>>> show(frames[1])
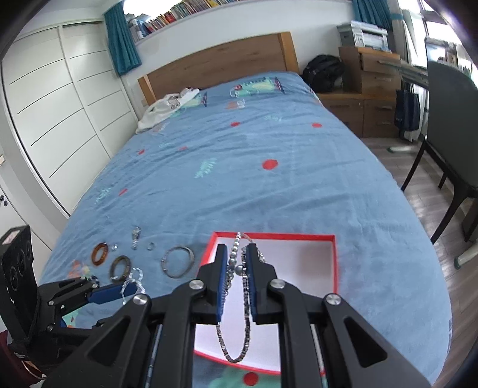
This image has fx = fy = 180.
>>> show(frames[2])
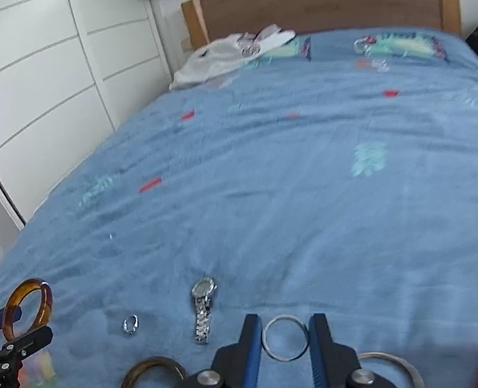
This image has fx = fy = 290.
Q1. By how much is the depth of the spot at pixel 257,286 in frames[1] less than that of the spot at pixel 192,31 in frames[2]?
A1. 1551 millimetres.

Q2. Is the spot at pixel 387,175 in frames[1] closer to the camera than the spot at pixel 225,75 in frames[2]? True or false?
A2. True.

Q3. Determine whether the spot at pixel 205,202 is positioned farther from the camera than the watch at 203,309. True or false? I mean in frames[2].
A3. True.

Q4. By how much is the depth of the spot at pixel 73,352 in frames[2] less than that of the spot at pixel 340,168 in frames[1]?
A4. 148 millimetres.

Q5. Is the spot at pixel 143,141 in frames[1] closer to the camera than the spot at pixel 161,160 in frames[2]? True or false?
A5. False.

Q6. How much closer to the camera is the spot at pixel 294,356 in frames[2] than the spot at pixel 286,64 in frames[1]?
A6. 1070 millimetres.

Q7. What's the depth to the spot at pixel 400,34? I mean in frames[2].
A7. 982 millimetres.

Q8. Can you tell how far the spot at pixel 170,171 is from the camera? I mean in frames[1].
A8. 615 millimetres.

